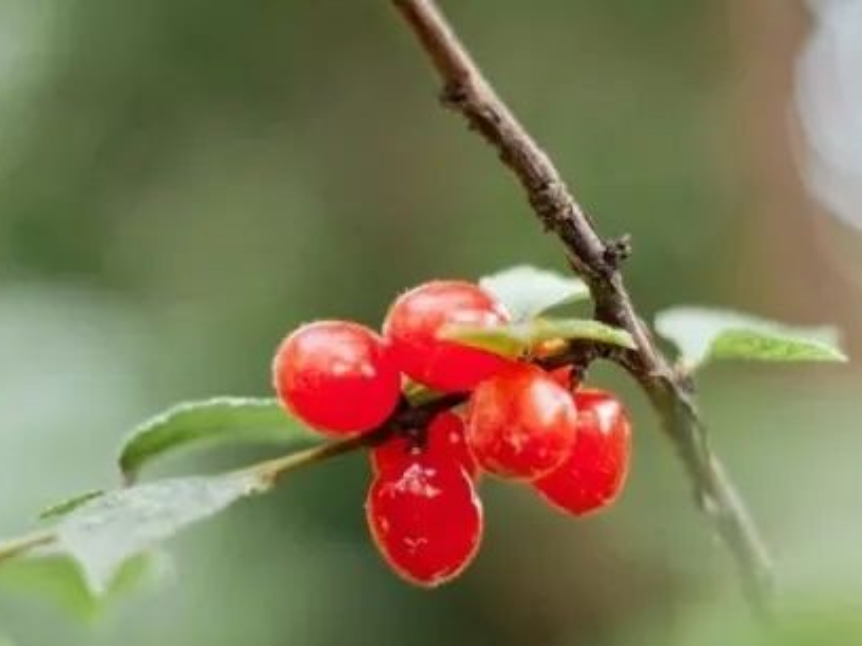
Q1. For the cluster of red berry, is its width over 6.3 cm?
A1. No

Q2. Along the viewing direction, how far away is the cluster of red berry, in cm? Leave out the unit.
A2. 23.3

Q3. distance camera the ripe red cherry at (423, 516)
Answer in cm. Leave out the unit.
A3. 22.9

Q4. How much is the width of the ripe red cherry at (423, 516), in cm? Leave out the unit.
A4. 0.9

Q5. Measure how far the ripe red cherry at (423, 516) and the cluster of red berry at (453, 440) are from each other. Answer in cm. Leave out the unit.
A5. 0.7

